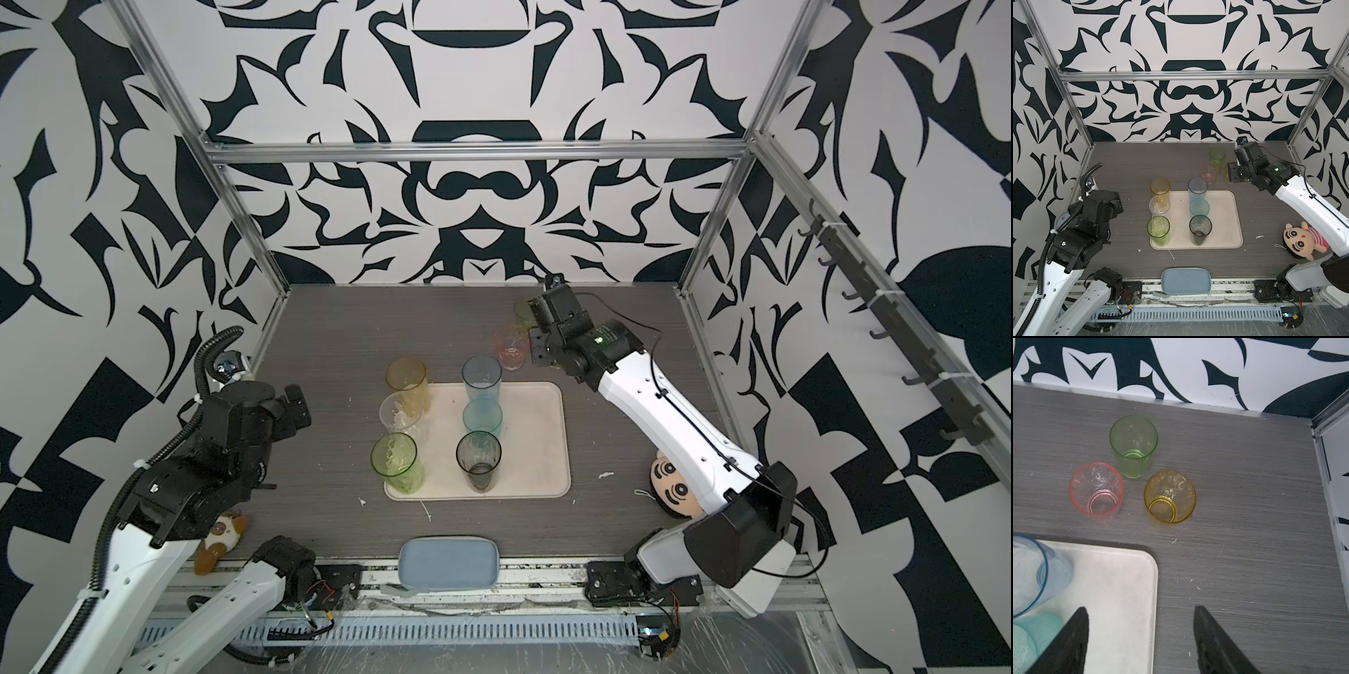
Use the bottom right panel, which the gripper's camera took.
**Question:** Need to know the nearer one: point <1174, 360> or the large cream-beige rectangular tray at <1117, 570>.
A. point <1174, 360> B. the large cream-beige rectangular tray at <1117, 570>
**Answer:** B.

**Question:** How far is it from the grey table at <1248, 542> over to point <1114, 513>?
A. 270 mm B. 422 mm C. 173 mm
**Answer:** A.

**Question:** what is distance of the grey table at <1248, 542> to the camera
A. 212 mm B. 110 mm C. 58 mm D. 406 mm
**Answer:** D.

